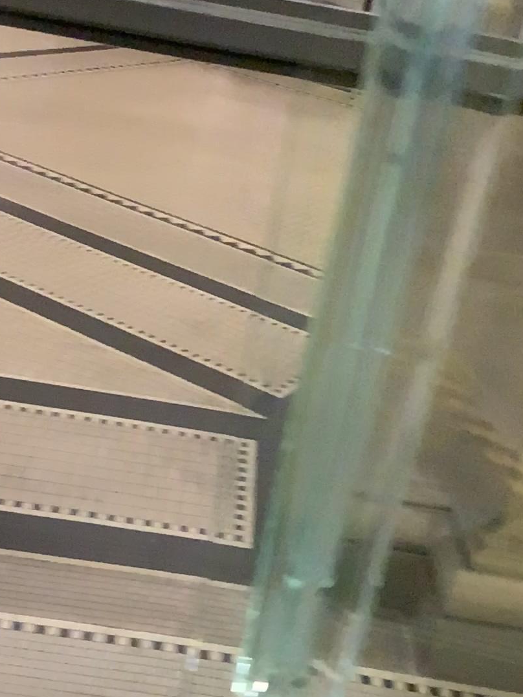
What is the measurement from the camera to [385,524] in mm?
1069

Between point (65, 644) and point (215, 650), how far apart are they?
27 centimetres

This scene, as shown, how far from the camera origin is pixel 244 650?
1.38 metres

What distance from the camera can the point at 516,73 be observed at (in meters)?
1.12

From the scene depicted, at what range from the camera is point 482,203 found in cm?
185

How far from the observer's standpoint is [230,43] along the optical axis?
3.76 ft

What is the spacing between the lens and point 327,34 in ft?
3.81

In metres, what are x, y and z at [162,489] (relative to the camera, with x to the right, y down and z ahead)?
(-0.14, 0.20, 1.42)

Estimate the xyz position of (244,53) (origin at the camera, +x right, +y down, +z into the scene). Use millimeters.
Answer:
(-19, -332, 1157)

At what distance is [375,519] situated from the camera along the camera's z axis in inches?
41.6

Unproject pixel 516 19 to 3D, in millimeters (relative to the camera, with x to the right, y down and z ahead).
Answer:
(311, -402, 1263)

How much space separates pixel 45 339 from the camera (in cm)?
135

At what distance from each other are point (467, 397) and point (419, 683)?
55 cm

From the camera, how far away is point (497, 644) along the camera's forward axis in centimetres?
194
